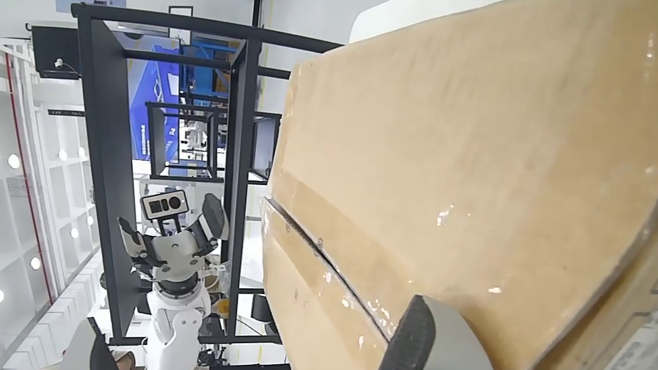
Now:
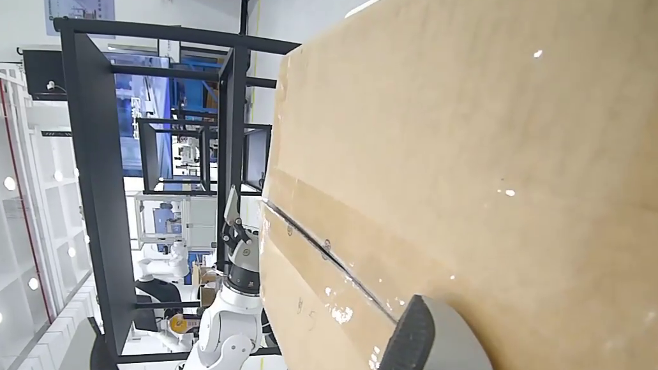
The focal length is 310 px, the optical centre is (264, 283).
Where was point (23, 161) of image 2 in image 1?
[28, 139]
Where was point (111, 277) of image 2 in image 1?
[118, 262]
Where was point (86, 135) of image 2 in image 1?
[98, 120]
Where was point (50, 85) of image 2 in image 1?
[58, 62]
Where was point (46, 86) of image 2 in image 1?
[54, 64]
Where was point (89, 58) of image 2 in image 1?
[103, 44]
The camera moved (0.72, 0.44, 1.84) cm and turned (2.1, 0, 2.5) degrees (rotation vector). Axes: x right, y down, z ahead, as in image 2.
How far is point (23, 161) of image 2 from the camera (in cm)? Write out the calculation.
Same point in image 1: (28, 139)
Lens distortion: too large to triangulate
Depth by eye ~ 438.4 cm
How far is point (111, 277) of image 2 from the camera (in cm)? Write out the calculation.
Same point in image 1: (118, 262)
Lens distortion: small
Without the rotation = (118, 262) rotated by (-2.1, 0, -2.5) degrees = (118, 280)
Disparity in x = 118 - 111 = 7 px, too small to triangulate
Depth by eye ~ 76.6 cm
